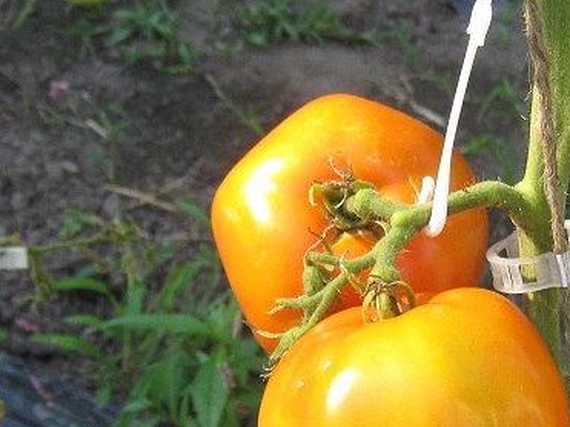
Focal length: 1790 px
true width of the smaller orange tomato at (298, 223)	7.7 centimeters
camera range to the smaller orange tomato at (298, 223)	52.0 centimeters
